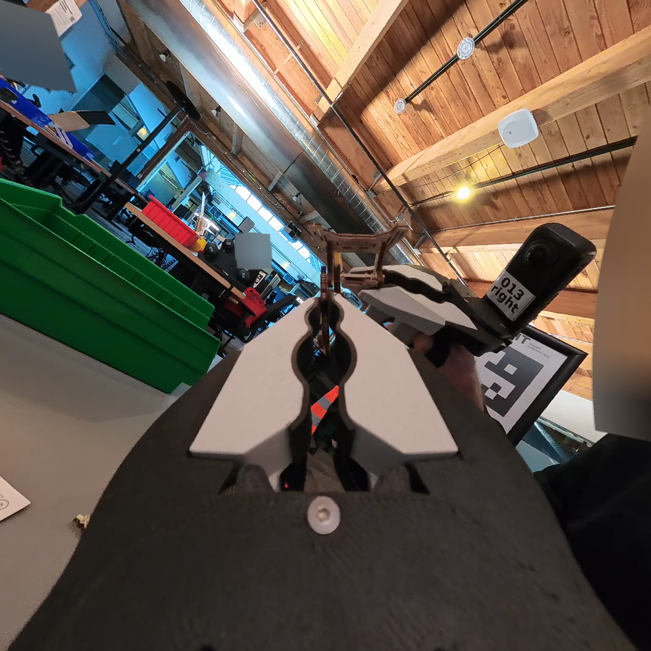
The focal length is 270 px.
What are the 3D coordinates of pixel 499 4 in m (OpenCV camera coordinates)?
(1.219, -2.254, 1.916)

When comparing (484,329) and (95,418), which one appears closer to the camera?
(484,329)

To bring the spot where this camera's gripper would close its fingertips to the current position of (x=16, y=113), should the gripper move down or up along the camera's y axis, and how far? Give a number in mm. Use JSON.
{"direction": "up", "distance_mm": 1449}

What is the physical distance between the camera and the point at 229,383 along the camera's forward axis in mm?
82

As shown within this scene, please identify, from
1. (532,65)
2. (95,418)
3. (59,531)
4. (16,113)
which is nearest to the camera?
(59,531)

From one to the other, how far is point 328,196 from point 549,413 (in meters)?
4.98

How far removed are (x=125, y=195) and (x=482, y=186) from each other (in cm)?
507.6

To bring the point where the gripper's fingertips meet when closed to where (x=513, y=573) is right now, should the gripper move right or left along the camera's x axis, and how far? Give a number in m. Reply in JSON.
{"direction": "right", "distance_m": 0.029}

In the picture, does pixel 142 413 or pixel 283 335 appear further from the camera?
pixel 142 413

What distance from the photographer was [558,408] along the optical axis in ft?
14.29

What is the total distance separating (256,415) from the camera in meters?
0.07

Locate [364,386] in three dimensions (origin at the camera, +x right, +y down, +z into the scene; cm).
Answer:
(1.2, 1.8, 8.0)

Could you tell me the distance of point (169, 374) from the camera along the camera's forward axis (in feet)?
1.18

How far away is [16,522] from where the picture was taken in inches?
6.15

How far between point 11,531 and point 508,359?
2.607ft

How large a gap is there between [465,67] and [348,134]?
5.818 ft

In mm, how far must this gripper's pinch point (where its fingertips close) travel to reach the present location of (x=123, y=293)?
277

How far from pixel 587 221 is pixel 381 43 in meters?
2.62

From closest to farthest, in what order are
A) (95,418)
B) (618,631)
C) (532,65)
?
1. (618,631)
2. (95,418)
3. (532,65)

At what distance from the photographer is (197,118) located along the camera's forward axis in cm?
310.7

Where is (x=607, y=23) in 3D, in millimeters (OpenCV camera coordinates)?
(1734, -1855, 1678)

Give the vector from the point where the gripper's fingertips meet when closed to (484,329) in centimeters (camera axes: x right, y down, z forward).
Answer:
(12.7, 1.9, 6.7)

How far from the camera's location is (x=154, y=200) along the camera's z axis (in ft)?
4.66

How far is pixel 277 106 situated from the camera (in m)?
3.31

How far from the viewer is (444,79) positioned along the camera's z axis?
255.8cm

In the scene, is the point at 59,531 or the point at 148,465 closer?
the point at 148,465

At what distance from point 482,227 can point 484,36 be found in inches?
82.36
